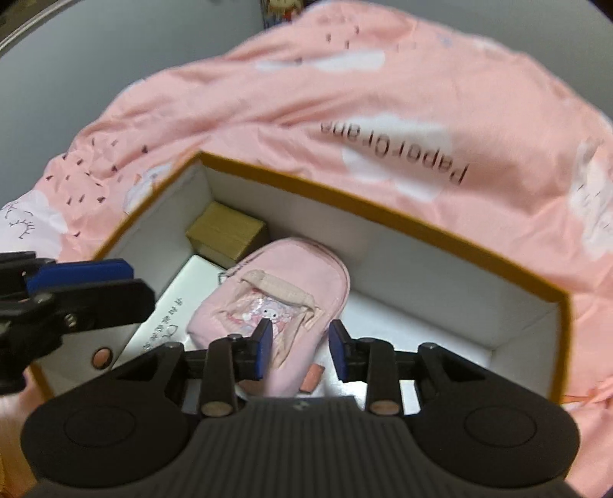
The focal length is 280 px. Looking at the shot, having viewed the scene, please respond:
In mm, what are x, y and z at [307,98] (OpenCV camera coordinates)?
(9, -206, 328)

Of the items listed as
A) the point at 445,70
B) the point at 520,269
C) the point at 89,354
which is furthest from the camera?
the point at 445,70

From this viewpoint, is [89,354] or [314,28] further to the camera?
[314,28]

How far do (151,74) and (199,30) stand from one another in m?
0.382

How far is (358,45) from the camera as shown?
1.430 feet

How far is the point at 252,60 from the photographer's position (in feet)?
1.366

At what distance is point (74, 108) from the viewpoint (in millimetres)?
807

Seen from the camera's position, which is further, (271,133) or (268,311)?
(271,133)

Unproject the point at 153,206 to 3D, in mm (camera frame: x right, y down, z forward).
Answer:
(-110, -39, 193)

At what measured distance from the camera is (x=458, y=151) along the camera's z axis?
0.258 m

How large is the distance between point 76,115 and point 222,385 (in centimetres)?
137.5

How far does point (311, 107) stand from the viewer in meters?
0.330

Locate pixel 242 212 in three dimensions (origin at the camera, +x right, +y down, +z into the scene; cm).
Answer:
(-5.1, -4.1, 24.8)

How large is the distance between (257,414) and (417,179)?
305 millimetres

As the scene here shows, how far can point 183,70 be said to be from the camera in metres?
0.401

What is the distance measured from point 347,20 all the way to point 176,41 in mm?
1064

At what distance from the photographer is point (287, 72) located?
1.130 ft

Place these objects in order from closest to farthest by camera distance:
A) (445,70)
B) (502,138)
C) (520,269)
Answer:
(520,269) < (502,138) < (445,70)

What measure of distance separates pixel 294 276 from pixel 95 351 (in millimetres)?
174

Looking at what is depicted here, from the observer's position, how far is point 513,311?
0.531ft

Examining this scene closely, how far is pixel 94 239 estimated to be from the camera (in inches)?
10.93

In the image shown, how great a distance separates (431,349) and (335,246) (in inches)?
5.54

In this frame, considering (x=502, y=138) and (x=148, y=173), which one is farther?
(x=148, y=173)
